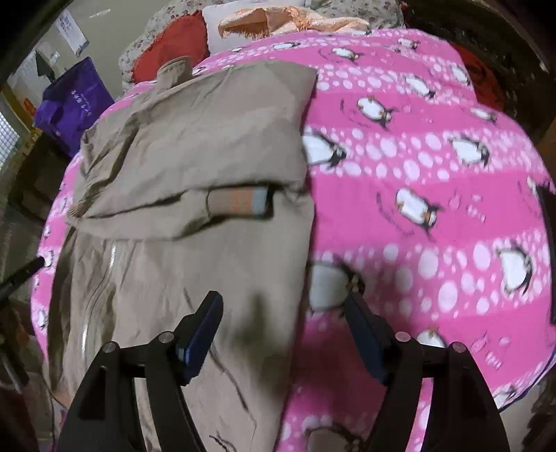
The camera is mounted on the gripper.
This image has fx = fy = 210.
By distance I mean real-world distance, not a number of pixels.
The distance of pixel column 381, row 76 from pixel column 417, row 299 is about 27.9 cm.
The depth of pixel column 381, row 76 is 20.7 cm.
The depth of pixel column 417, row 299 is 14.2 cm.
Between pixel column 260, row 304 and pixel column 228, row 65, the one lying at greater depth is pixel column 228, row 65.
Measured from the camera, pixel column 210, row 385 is 13.1 cm away.
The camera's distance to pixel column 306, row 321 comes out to 15.3 cm.
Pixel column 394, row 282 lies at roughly 15.1 cm from the camera.
